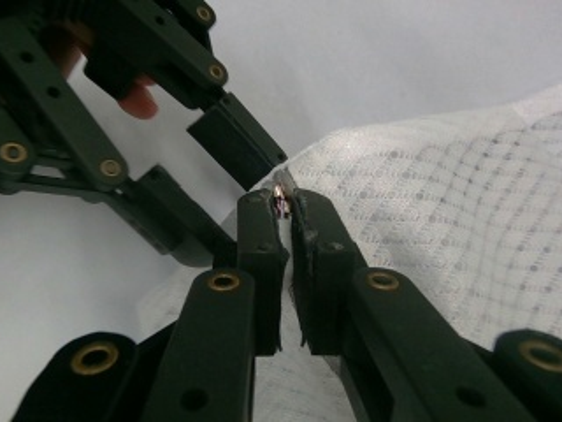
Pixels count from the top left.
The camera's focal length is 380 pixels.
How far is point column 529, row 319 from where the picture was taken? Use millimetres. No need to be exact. 126 millimeters.
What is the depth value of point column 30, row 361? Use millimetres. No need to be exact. 160 millimeters.
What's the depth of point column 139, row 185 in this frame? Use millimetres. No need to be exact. 105 millimeters.
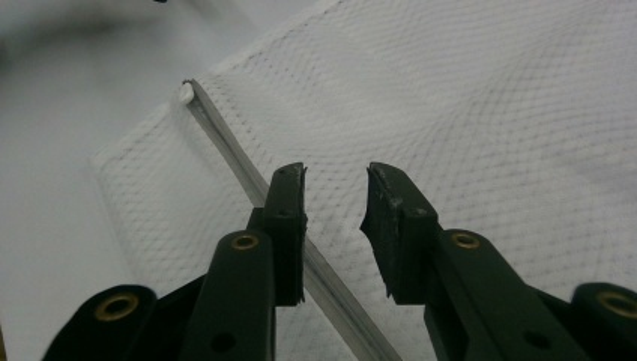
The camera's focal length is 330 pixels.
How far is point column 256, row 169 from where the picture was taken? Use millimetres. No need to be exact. 186 millimeters.
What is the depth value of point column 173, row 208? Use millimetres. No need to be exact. 191 millimeters.
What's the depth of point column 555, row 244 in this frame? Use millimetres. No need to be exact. 147 millimeters.
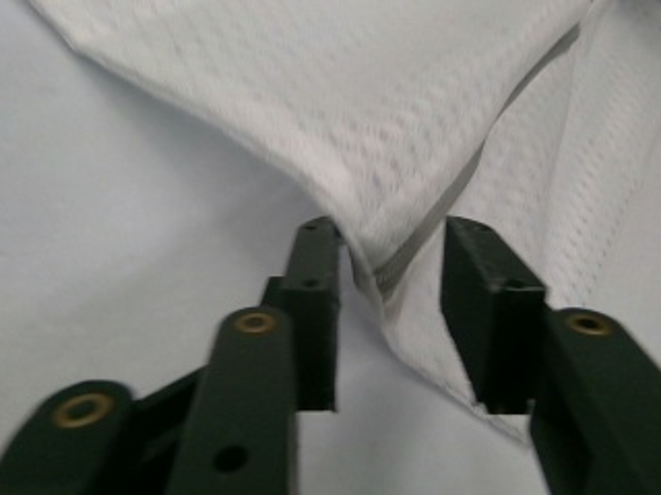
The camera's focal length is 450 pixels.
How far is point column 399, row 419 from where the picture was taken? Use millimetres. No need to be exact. 120 millimeters.
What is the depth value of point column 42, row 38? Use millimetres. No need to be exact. 122 millimeters.
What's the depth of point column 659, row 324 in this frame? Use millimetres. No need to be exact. 171 millimeters.
